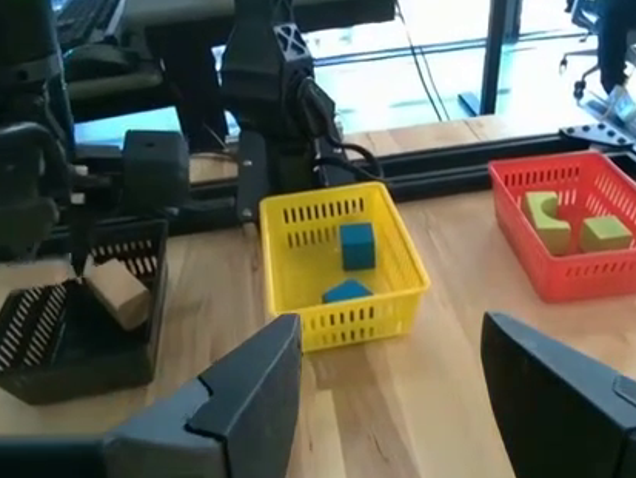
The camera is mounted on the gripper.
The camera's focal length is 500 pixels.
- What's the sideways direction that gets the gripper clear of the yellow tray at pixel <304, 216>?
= right
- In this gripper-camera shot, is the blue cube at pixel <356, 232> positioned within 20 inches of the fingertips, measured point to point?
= yes
